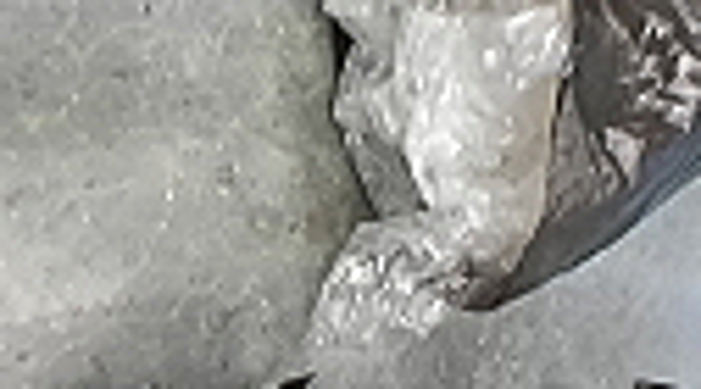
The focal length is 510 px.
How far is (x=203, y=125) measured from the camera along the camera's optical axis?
381 mm

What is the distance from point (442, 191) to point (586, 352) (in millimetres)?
472

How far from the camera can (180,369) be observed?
0.405m

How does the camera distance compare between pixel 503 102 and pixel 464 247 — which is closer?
pixel 503 102

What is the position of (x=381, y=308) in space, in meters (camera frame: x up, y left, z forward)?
(-0.083, -0.023, 0.373)

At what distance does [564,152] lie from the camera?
25.6 cm

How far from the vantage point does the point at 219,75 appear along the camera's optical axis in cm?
38.0

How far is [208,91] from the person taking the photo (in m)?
0.379

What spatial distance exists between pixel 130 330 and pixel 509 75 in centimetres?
31.7

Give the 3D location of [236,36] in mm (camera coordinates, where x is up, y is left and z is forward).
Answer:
(119, 84, 380)

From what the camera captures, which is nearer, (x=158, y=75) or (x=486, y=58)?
(x=486, y=58)

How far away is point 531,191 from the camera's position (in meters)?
0.271

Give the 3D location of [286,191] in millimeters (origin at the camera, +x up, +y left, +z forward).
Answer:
(3, 51, 418)

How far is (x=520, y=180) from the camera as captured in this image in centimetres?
27.4

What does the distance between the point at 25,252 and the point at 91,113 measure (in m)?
0.099

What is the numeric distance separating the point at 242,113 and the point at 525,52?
0.744ft

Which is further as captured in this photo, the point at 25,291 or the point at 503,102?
the point at 25,291

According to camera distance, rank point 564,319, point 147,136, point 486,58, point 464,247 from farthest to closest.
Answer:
point 564,319 > point 147,136 > point 464,247 > point 486,58

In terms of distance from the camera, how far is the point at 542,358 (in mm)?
599

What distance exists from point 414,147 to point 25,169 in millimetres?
250

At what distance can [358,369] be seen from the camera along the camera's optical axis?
1.574 ft

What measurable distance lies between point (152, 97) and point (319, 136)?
0.422 ft

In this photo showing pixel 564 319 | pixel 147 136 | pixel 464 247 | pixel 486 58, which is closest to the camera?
pixel 486 58
